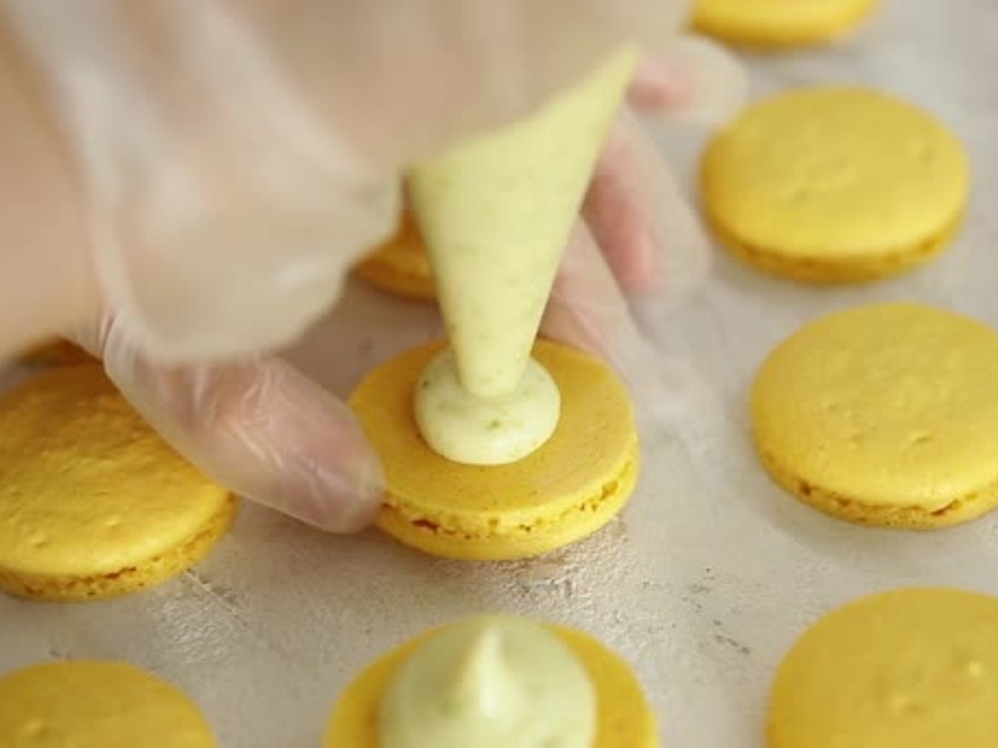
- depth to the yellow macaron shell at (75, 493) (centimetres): 37
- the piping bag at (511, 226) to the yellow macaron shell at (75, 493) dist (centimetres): 9
